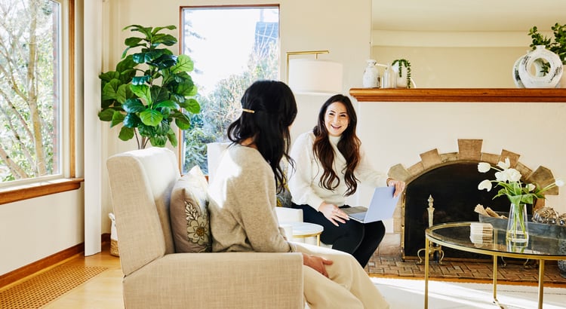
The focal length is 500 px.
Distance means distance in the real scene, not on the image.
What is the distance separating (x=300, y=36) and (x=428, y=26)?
1.08 metres

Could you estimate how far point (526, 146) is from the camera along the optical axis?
4.08 meters

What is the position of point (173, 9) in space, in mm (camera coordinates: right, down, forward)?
(-981, -1307, 4527)

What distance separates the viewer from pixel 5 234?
128 inches

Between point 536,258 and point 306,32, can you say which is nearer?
point 536,258

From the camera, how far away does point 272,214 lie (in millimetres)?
1749

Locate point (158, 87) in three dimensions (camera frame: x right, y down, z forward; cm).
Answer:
(-103, -55, 413)

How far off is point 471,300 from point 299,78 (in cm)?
194

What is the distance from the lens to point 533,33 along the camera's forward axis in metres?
4.09

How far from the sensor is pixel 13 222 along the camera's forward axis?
3338mm

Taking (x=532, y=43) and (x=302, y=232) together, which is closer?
(x=302, y=232)

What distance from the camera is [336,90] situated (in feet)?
12.5

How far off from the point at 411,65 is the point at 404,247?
4.97ft

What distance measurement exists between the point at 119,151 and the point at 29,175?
3.30 ft

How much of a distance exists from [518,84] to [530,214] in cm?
106

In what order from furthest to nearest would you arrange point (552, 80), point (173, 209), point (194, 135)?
point (194, 135) > point (552, 80) > point (173, 209)

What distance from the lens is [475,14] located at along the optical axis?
4.16 m

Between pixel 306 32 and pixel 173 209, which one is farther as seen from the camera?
pixel 306 32

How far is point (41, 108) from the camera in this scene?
150 inches

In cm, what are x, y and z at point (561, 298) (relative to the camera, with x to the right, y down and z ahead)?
(177, 92, 320)

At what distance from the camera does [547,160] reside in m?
4.05

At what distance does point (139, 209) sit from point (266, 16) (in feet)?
10.5

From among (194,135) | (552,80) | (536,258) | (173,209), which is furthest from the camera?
(194,135)
